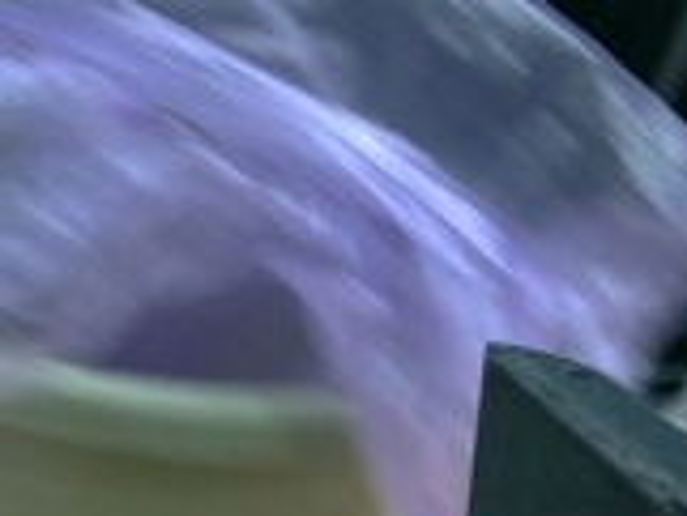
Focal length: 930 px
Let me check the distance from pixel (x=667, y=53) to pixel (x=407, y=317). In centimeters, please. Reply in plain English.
The distance of pixel (x=667, y=53) from pixel (x=407, y=317) is about 212.5 centimeters.
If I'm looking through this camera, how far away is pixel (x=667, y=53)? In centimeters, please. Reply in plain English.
Relative to the camera, pixel (x=667, y=53) sits at a depth of 215.1 centimeters.
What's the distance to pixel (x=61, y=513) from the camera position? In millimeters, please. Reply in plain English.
Pixel (x=61, y=513) lies at roughly 174 millimeters from the camera.
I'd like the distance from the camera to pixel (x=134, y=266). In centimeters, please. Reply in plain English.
The distance from the camera to pixel (x=134, y=266) is 17.2 centimeters.
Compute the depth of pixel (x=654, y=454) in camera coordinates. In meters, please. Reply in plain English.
Relative to the camera, pixel (x=654, y=454) sits at a depth of 0.082 meters.
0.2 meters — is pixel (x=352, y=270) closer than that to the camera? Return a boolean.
True
